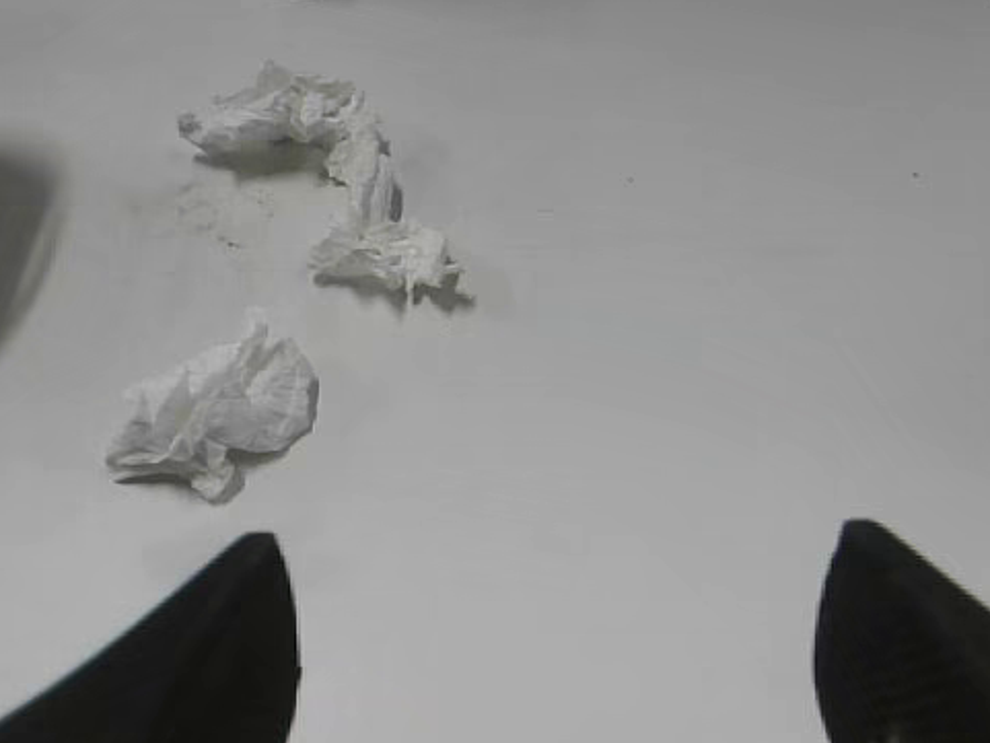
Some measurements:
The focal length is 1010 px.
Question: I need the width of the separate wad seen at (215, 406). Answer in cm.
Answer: 4.4 cm

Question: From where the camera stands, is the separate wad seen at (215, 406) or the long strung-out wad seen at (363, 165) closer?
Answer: the separate wad

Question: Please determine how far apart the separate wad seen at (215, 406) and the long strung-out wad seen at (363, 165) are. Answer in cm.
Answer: 14.9 cm

